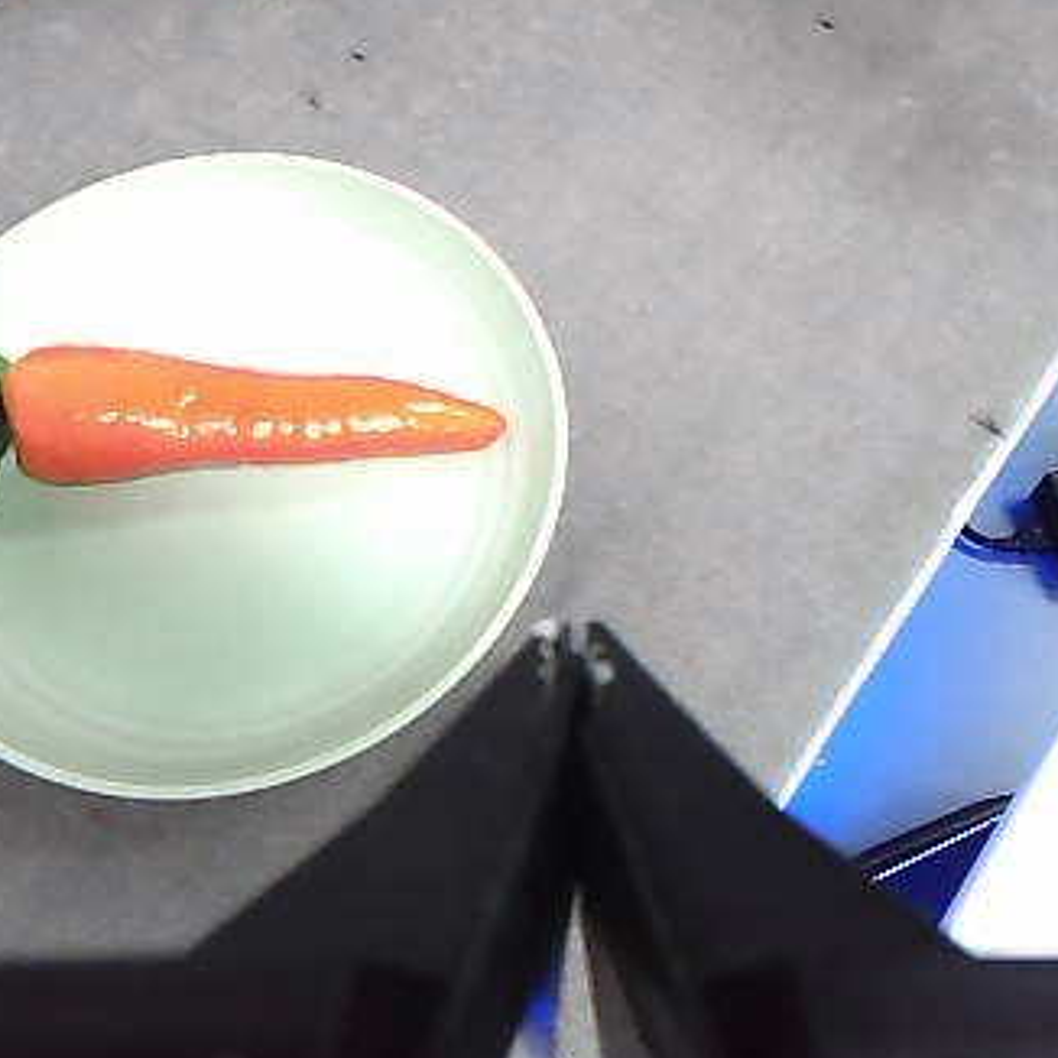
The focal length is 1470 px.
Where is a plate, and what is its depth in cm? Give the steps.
Pixel: (183, 634)
Opposite edges: (90, 789), (339, 165)
Apparent size = √((339 − 90)² + (789 − 165)²) = 672 px
Physical size ≈ 19.6 cm
Depth = focal length × physical size / apparent size = 1470 × 19.6 / 672 = 42.9 cm
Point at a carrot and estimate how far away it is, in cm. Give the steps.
Pixel: (98, 413)
Opposite edges: (8, 413), (498, 413)
Apparent size = 498 − 8 = 490 px
Physical size ≈ 13.7 cm
Depth = focal length × physical size / apparent size = 1470 × 13.7 / 490 = 41.1 cm
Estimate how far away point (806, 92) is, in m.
0.510
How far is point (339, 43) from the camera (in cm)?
51.9
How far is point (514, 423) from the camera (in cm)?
44.3
